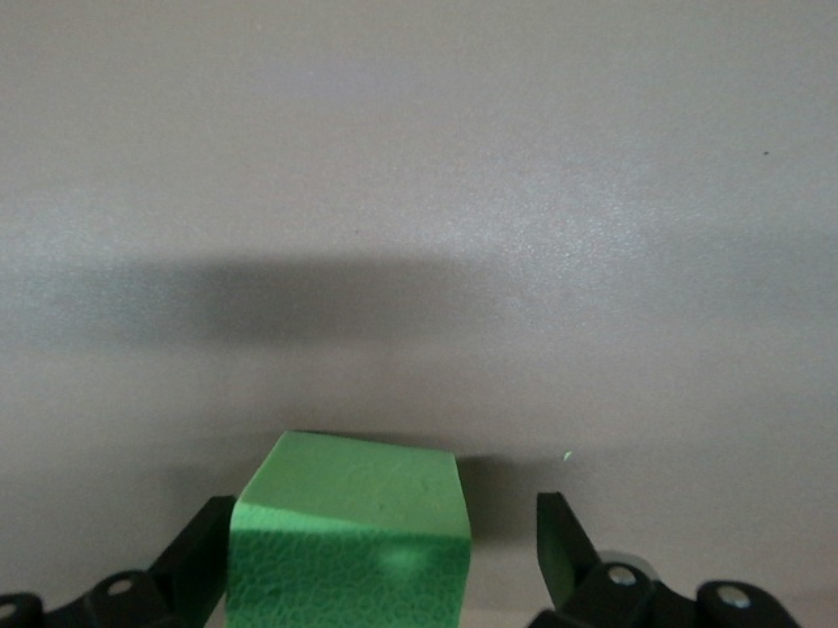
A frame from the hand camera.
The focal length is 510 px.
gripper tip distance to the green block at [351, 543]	0.042 m
